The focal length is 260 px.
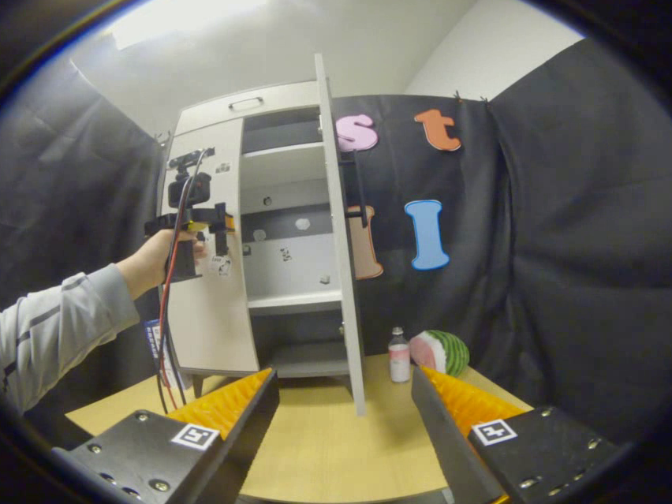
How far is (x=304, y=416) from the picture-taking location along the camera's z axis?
499 mm

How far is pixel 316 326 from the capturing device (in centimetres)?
87.8

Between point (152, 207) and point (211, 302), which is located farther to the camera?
point (152, 207)

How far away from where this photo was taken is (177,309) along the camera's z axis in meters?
0.539

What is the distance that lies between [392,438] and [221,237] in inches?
24.47

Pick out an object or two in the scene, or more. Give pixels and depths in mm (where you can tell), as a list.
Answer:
- small bottle [398,355]: 672 mm
- pale wooden table [326,452]: 342 mm
- watermelon slice [439,352]: 615 mm
- grey sleeve [49,326]
- high shelf [280,168]: 753 mm
- shoe cabinet [231,106]: 632 mm

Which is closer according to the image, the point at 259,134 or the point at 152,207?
the point at 259,134

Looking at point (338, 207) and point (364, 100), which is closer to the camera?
point (338, 207)

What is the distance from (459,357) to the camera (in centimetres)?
59.4

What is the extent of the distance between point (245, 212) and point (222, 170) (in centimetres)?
30.4

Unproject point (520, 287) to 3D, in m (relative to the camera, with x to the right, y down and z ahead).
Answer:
(0.776, 0.154, 0.845)

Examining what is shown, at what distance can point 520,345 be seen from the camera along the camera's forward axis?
0.831 meters

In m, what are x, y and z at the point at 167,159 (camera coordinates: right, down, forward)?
(-0.508, -0.327, 0.593)

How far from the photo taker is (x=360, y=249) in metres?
0.948

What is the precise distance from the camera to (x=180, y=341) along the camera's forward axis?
0.529 meters

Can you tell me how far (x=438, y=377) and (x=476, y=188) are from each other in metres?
1.025

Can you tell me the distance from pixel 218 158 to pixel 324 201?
0.409 metres

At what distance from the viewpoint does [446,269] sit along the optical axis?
93.5 cm
